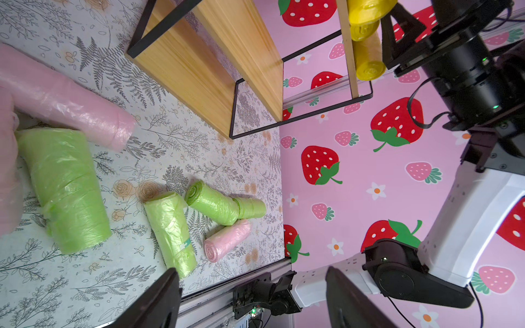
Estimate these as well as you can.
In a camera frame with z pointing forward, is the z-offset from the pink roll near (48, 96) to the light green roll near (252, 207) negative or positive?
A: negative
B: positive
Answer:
B
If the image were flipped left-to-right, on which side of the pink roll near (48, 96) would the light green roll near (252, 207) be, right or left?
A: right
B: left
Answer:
B
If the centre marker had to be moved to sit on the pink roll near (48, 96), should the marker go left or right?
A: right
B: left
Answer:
B
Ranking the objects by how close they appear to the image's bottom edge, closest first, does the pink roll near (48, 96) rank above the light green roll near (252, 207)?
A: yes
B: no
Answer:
B
